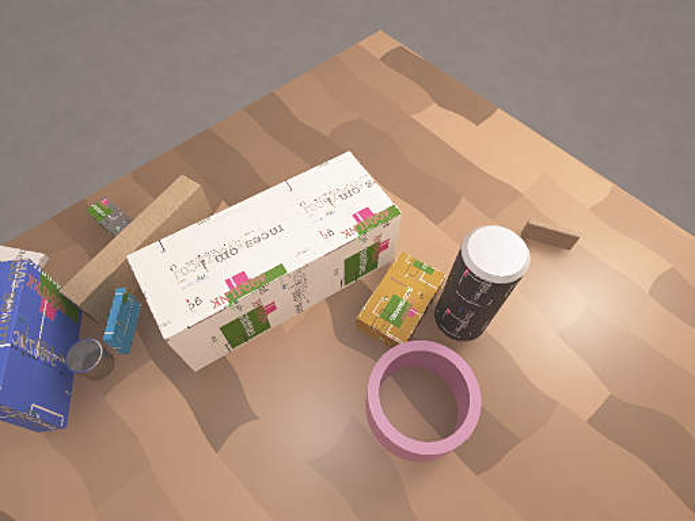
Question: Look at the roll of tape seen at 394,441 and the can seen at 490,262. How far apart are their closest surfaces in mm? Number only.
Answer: 28

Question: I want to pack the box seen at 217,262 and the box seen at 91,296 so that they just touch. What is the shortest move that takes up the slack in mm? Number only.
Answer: 28

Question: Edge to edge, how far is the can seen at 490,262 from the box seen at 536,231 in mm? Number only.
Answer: 102

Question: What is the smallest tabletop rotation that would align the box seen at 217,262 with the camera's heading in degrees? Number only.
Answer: 57

